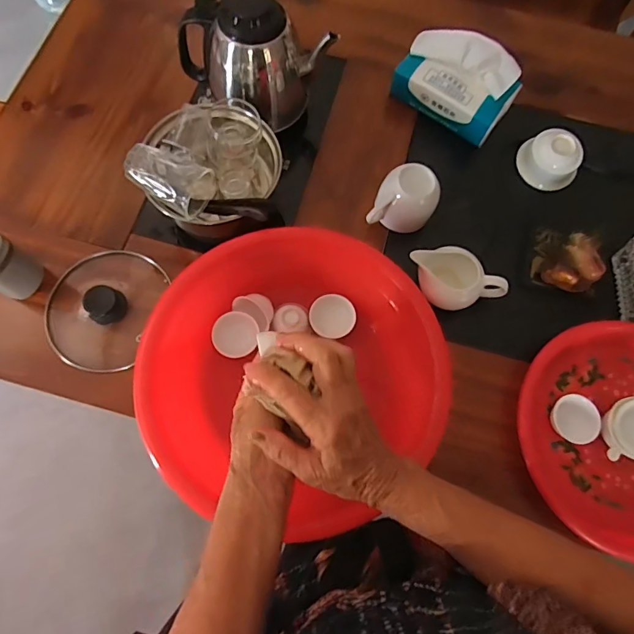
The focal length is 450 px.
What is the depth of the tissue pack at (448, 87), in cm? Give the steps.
Opposite edges: (410, 48), (509, 108)
Real size ≈ 16.1 cm
Apparent size = √((509 − 410)² + (108 − 48)²) = 116 px
Depth = focal length × real size ÷ apparent size = 450 × 16.1 ÷ 116 = 62.5 cm
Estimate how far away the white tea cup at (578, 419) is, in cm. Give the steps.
Opposite edges: (550, 419), (601, 419)
Real size ≈ 5.8 cm
Apparent size = 601 − 550 = 51 px
Depth = focal length × real size ÷ apparent size = 450 × 5.8 ÷ 51 = 51.2 cm
